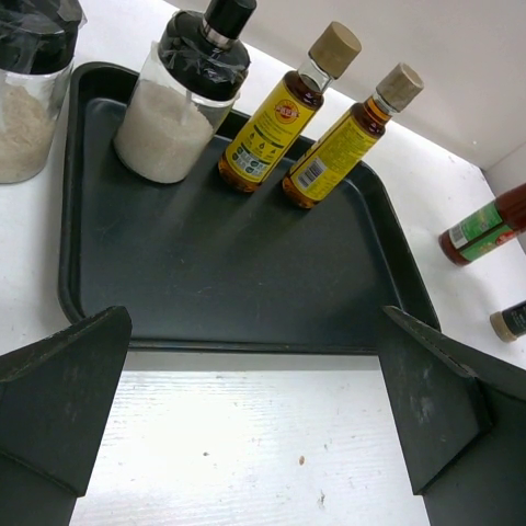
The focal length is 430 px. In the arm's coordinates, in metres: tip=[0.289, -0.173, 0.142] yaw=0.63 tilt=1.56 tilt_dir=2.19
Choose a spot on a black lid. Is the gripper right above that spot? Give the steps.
Black lid: at (26, 37)
Spot straight below the gripper: (124, 421)
Error right in the picture ≈ -0.108 m
Error up in the picture ≈ 0.121 m
Picture right, in the arm's axes = (cos(yaw), sin(yaw)) = (cos(0.63), sin(0.63)) = (0.808, 0.589)
Picture up, in the arm's axes = (-sin(yaw), cos(yaw)) = (-0.589, 0.808)
Move = error right × picture right + error up × picture up = -0.108 × (0.808, 0.589) + 0.121 × (-0.589, 0.808) = (-0.159, 0.034) m
Target = tip + move = (0.289, -0.173) + (-0.159, 0.034) = (0.130, -0.139) m
Distance to move = √((-0.159)² + 0.034²) = 0.163 m
Lined up (within 0.02 m)? 0.163 ≥ 0.02, so no
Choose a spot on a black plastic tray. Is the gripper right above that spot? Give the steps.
Black plastic tray: at (214, 267)
Spot straight below the gripper: (124, 421)
Error right in the picture ≈ 0.042 m
Error up in the picture ≈ 0.123 m
Picture right, in the arm's axes = (cos(yaw), sin(yaw)) = (cos(0.63), sin(0.63)) = (0.808, 0.589)
Picture up, in the arm's axes = (-sin(yaw), cos(yaw)) = (-0.589, 0.808)
Move = error right × picture right + error up × picture up = 0.042 × (0.808, 0.589) + 0.123 × (-0.589, 0.808) = (-0.039, 0.124) m
Target = tip + move = (0.289, -0.173) + (-0.039, 0.124) = (0.250, -0.049) m
Distance to move = √((-0.039)² + 0.124²) = 0.130 m
Lined up (within 0.02 m)? 0.130 ≥ 0.02, so no
